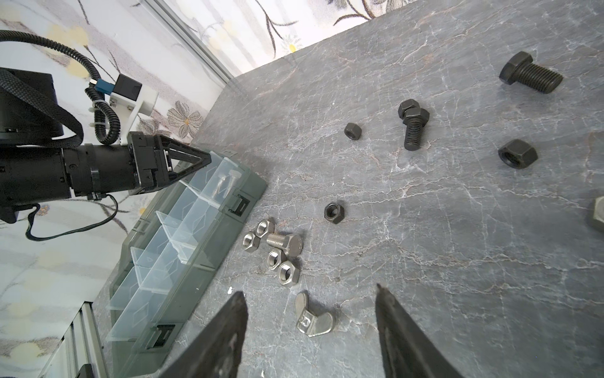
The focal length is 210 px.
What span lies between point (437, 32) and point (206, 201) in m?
0.416

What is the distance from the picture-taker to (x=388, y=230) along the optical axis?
21.2cm

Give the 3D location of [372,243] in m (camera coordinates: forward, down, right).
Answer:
(0.216, 0.058, 0.063)

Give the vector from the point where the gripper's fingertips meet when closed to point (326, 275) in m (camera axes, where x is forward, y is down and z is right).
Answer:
(0.132, 0.043, 0.019)

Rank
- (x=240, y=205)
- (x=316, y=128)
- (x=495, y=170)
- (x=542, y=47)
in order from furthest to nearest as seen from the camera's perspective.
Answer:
(x=316, y=128) → (x=240, y=205) → (x=542, y=47) → (x=495, y=170)

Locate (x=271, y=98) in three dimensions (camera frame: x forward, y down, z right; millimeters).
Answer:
(491, -178, -87)

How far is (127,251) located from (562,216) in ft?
2.452

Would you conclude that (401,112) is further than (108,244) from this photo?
No

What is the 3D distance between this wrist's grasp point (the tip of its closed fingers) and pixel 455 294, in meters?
0.135

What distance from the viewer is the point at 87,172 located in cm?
24.3

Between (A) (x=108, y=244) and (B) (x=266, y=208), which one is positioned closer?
(B) (x=266, y=208)

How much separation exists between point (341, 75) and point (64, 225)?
27.97 inches

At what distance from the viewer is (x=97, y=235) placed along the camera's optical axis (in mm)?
554

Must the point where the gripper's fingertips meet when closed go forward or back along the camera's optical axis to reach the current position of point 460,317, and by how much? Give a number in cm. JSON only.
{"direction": "forward", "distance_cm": 6.1}

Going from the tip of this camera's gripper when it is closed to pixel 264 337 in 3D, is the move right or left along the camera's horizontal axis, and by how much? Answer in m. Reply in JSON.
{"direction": "left", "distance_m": 0.049}

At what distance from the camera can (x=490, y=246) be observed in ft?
0.540

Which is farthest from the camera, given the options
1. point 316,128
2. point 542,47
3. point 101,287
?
point 101,287

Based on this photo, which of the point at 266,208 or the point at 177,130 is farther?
the point at 177,130

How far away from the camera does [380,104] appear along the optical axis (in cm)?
29.7

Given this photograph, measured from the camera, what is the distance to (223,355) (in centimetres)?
7.3

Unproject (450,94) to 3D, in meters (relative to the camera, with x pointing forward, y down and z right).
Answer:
(0.243, -0.092, 0.160)

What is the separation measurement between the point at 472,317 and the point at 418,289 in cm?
3.7

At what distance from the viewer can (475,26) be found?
10.55 inches

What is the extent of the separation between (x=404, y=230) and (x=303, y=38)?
52.4 cm

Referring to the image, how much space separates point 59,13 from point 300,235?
728 mm

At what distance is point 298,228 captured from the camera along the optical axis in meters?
0.276

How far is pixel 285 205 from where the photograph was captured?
307mm
